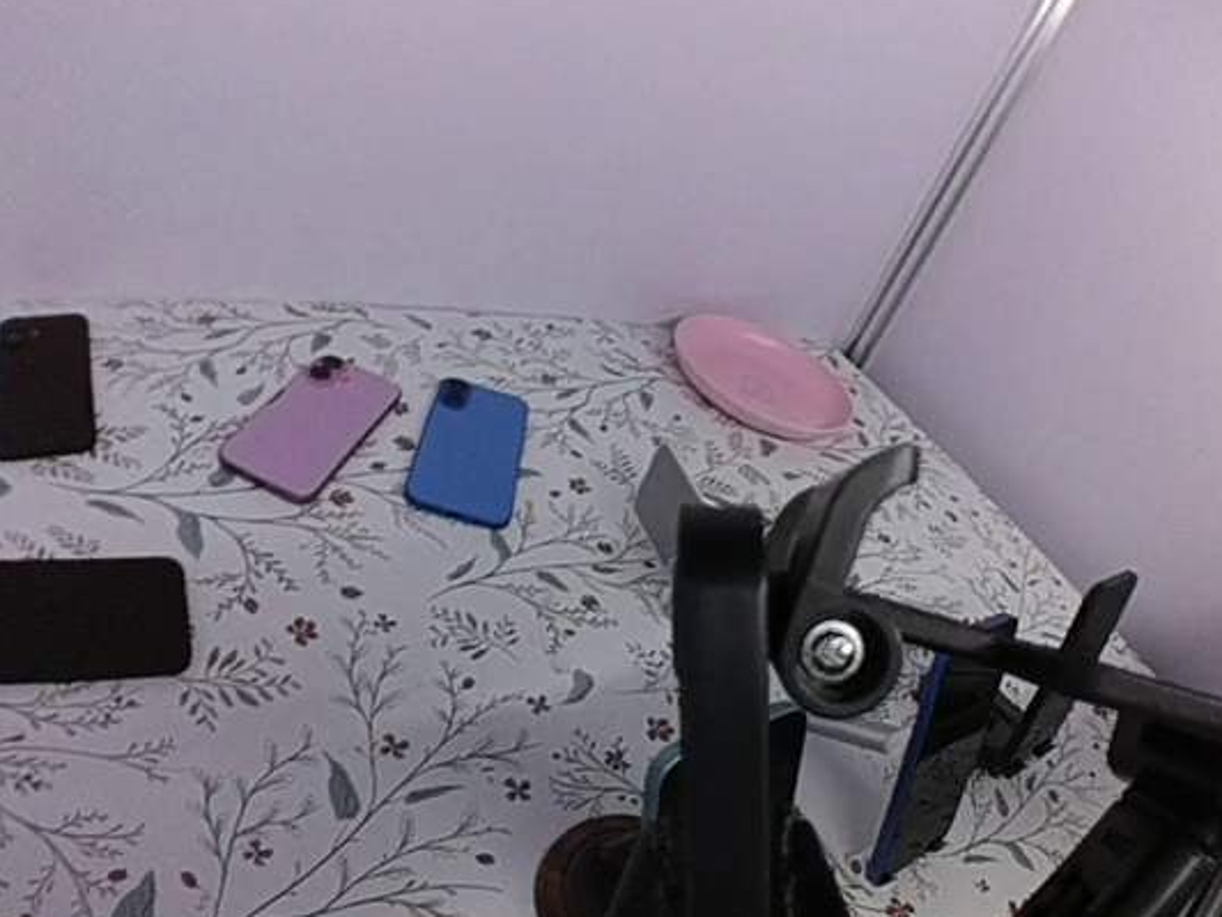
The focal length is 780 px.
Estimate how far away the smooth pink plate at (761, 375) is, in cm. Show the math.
Real span ≈ 19.7 cm
Edges: (674, 337), (851, 425)
Apparent span = √((851 − 674)² + (425 − 337)²) = 198 px
Distance = focal length × real span / apparent span = 780 × 19.7 / 198 = 77.6 cm
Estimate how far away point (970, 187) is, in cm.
90.0
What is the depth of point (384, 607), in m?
0.390
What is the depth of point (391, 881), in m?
0.277
